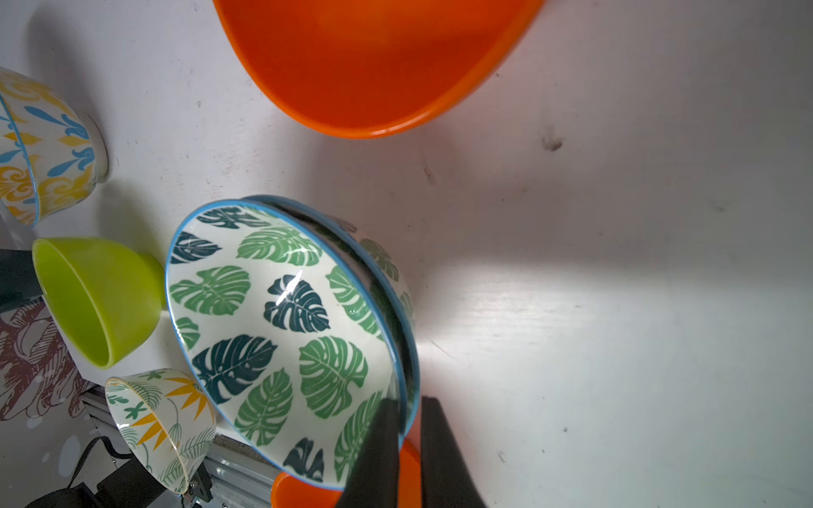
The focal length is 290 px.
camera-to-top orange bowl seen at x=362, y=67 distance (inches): 4.1
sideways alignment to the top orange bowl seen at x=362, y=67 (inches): left: 0.7
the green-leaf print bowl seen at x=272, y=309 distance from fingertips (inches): 4.0
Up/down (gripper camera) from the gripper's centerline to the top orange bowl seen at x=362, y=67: up
